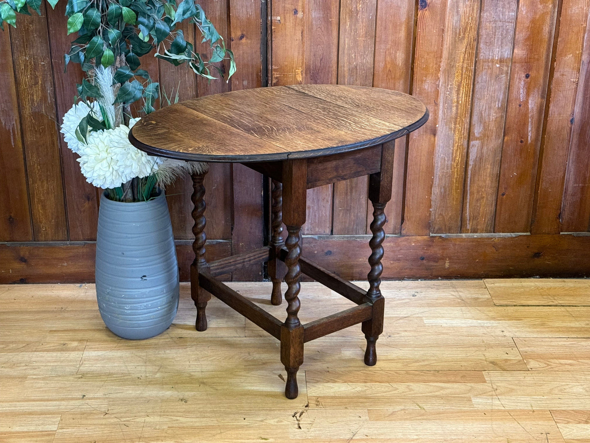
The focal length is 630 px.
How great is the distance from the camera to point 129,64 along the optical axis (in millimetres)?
1762

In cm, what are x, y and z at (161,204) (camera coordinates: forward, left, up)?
(194, 41, 5)

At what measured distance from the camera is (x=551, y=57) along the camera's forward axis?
7.18 ft

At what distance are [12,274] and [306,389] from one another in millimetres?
1242

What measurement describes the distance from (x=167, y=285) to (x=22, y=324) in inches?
21.0

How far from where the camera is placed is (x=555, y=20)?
216cm

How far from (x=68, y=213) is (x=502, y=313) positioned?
1.59m

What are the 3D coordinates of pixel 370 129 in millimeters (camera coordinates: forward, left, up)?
(1547, -187, 226)

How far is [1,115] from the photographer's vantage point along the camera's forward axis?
2.16m

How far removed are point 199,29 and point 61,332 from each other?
3.56ft

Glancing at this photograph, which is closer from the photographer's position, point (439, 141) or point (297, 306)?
point (297, 306)

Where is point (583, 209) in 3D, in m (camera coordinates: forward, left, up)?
(2.38, -1.09, 0.05)

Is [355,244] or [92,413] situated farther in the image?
[355,244]

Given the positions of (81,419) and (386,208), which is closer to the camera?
(81,419)

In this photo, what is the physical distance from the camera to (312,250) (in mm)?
2352

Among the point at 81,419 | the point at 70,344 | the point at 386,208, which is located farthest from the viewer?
the point at 386,208

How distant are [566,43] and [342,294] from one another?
1.18m

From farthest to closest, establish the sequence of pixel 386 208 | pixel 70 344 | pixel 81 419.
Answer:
pixel 386 208, pixel 70 344, pixel 81 419

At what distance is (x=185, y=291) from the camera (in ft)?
7.62

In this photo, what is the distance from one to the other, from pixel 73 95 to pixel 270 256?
2.86 ft

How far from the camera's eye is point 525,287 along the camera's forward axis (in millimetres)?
2365

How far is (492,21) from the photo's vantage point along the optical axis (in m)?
2.15

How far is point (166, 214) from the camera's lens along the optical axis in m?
1.96
